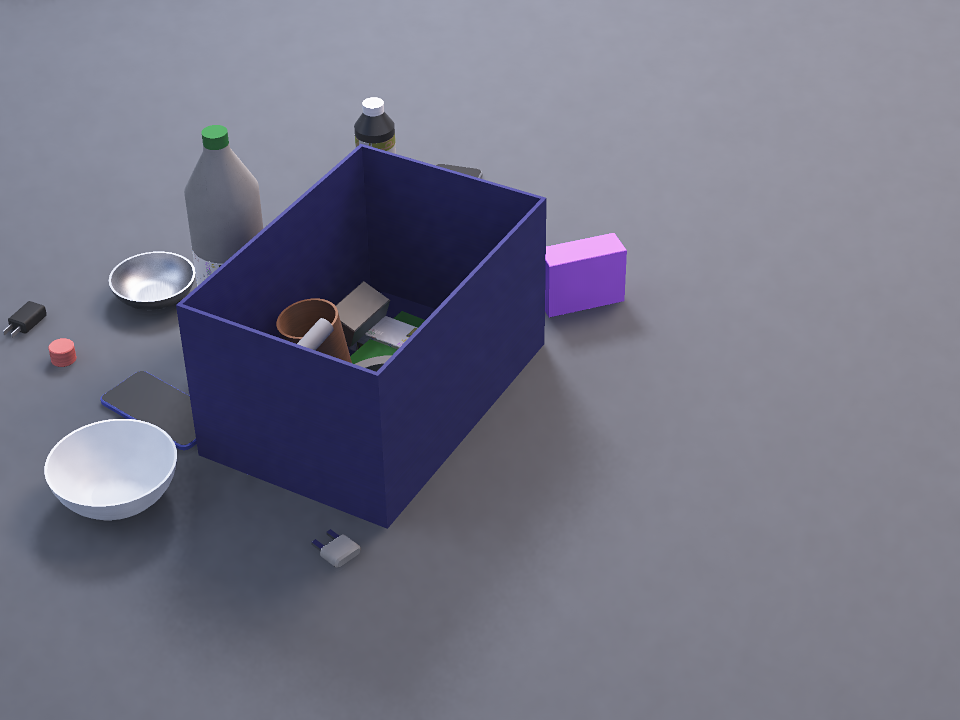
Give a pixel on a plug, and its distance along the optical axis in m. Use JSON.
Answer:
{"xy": [337, 549], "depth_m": 1.905}

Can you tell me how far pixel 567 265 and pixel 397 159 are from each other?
0.254 metres

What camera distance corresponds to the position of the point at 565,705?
68.84 inches

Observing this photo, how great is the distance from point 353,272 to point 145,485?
1.366 ft

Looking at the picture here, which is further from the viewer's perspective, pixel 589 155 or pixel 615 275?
pixel 589 155

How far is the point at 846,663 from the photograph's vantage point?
1.787 meters

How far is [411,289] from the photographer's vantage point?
7.431 feet

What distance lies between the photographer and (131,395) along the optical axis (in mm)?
2125

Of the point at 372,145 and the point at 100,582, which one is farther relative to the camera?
the point at 372,145

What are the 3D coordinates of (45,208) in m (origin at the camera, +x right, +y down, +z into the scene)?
(-0.613, -0.214, 2.464)

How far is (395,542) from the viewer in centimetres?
193.3

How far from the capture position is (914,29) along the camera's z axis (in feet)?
9.335

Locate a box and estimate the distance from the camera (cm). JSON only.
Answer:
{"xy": [584, 274], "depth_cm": 222.6}

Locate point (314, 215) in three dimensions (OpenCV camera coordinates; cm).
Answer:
(-20.0, -17.5, 211.3)

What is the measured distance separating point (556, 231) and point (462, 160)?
0.227 metres

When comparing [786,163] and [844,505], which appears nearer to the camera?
[844,505]

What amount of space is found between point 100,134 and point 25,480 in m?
0.768

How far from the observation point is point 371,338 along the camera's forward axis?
2164 mm

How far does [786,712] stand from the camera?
1.738 metres
